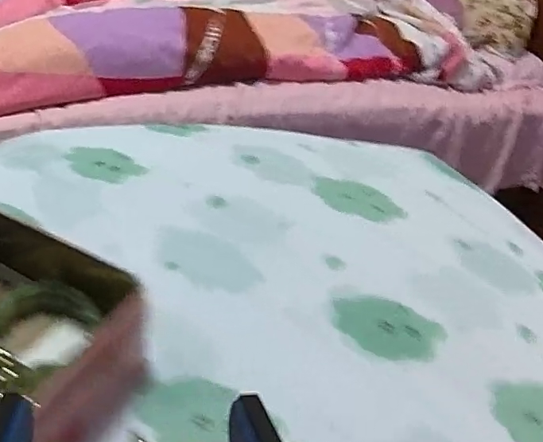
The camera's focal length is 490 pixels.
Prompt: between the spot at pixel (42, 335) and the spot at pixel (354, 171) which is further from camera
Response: spot at pixel (354, 171)

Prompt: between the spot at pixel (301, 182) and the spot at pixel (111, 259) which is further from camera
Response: spot at pixel (301, 182)

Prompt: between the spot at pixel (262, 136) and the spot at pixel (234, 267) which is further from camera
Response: spot at pixel (262, 136)

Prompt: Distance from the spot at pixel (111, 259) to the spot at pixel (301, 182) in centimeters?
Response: 15.9

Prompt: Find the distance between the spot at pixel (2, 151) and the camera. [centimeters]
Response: 37.0

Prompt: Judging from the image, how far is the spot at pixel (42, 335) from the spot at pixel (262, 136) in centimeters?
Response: 26.3

